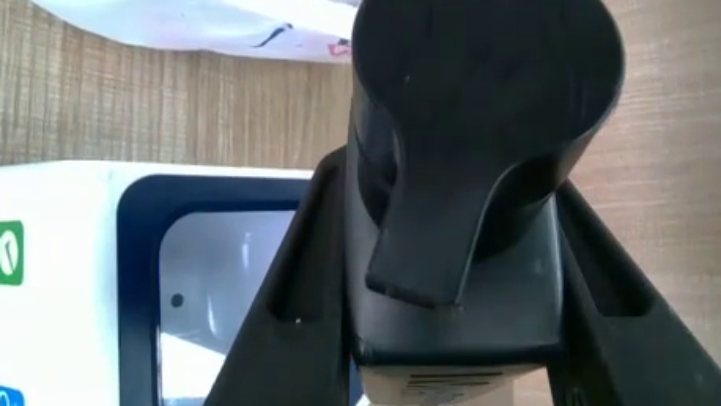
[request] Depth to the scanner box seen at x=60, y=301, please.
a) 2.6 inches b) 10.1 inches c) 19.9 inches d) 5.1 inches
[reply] d)
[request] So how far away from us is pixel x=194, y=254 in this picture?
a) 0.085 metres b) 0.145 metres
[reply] b)
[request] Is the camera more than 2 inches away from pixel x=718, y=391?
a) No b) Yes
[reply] b)
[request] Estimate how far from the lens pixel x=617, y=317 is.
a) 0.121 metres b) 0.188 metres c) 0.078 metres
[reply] c)
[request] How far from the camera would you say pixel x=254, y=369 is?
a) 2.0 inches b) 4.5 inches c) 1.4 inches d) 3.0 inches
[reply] d)
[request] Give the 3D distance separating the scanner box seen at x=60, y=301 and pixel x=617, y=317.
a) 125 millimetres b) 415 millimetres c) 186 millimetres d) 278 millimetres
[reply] a)
